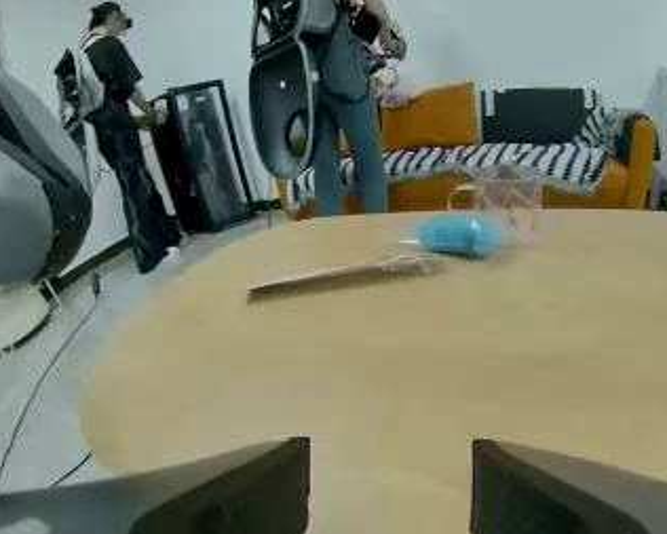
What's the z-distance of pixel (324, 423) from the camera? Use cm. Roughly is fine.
21 centimetres

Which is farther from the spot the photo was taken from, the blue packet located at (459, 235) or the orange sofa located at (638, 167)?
the orange sofa

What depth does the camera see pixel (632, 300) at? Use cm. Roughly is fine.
22 centimetres

